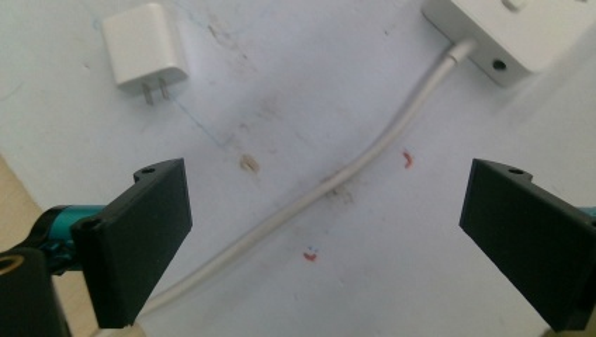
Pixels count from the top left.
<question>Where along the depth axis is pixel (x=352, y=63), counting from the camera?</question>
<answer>About 22 cm.</answer>
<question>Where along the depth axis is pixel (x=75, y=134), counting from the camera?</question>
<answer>About 24 cm.</answer>
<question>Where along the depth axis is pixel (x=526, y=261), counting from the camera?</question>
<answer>About 8 cm.</answer>
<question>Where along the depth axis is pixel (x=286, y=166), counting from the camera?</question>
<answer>About 22 cm.</answer>
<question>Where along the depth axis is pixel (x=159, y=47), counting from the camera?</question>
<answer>About 21 cm.</answer>
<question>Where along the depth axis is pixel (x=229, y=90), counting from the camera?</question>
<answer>About 23 cm.</answer>
